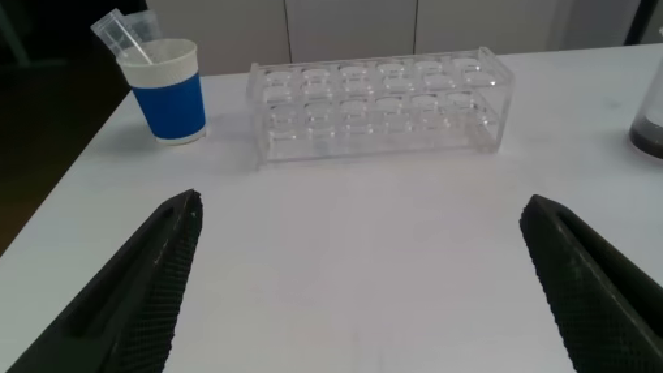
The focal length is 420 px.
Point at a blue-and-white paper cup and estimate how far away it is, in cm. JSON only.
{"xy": [163, 81], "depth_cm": 40.5}
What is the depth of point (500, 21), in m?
1.129
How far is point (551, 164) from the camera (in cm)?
38.8
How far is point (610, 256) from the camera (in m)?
0.089
